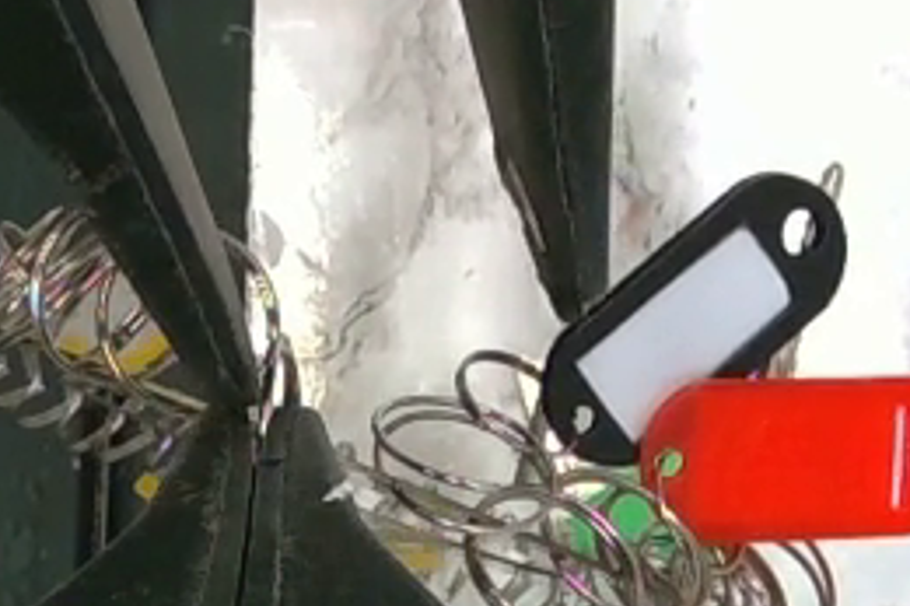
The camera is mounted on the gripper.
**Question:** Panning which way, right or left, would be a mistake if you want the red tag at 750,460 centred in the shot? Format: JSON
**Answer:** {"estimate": "left"}

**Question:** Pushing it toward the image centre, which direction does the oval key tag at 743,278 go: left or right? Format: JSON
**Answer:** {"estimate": "left"}

